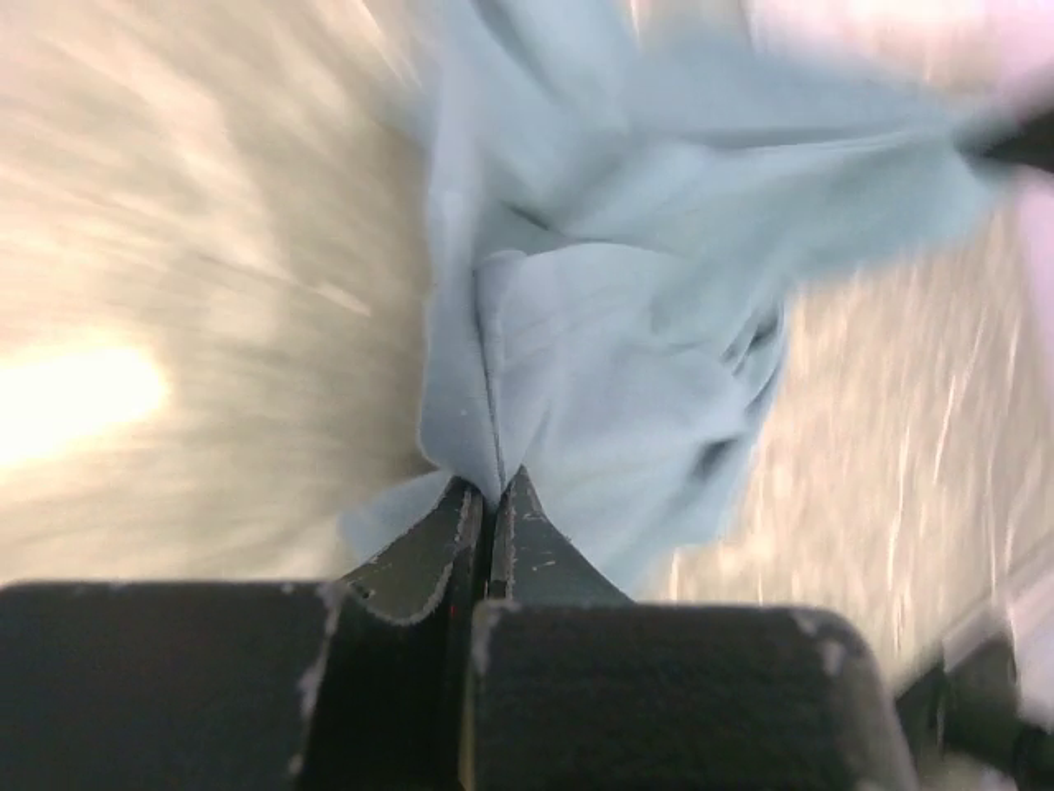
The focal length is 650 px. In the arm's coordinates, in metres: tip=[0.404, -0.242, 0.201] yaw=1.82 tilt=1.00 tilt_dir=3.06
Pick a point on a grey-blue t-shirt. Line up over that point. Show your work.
Grey-blue t-shirt: at (628, 280)
Where the gripper would land: (341, 447)
Error right in the picture ≈ 0.143 m
Error up in the picture ≈ 0.092 m
Picture right, in the arm's axes = (cos(yaw), sin(yaw)) = (cos(1.82), sin(1.82)) = (-0.247, 0.969)
Picture up, in the arm's axes = (-sin(yaw), cos(yaw)) = (-0.969, -0.247)
Move = error right × picture right + error up × picture up = 0.143 × (-0.247, 0.969) + 0.092 × (-0.969, -0.247) = (-0.124, 0.116) m
New position = tip + move = (0.404, -0.242) + (-0.124, 0.116) = (0.280, -0.126) m
Distance to move = √((-0.124)² + 0.116²) = 0.170 m
Lined up before the move (within 0.02 m)? 0.170 ≥ 0.02, so no
